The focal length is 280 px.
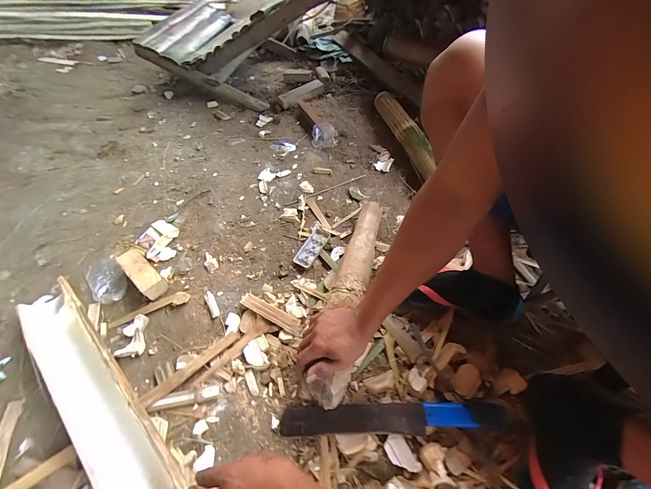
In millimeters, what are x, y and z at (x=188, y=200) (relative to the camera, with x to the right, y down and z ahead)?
(-388, -123, 803)

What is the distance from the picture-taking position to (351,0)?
1319 mm

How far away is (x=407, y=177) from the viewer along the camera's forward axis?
838 millimetres

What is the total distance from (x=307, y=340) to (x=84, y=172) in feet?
3.014

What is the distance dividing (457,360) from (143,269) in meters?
0.680

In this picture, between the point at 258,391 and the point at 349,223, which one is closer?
the point at 258,391

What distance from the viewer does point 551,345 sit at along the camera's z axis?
0.535 m

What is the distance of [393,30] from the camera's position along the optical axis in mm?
1045

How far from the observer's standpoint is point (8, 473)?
47.8 cm

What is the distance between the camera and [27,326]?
572 millimetres

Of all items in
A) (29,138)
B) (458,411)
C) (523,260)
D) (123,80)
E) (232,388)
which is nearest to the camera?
(458,411)

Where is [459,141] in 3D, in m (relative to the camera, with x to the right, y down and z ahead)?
(0.149, -0.115, 0.316)

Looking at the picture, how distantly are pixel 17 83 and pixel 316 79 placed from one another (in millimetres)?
1232

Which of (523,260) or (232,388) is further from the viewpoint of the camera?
(523,260)

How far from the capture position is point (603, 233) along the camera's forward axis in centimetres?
30.3

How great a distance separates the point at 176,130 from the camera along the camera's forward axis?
1043mm

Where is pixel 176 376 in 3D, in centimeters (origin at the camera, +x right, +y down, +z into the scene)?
(-28.0, 24.8, 53.4)

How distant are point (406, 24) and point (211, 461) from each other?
1363mm

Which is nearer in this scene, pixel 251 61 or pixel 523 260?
pixel 523 260

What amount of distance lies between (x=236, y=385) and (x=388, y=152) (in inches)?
30.23

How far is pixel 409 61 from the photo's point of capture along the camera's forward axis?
3.525 ft

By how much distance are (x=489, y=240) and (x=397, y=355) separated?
26.6cm

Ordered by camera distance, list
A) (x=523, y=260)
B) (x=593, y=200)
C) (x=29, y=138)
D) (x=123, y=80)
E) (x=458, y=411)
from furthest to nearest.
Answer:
1. (x=123, y=80)
2. (x=29, y=138)
3. (x=523, y=260)
4. (x=458, y=411)
5. (x=593, y=200)
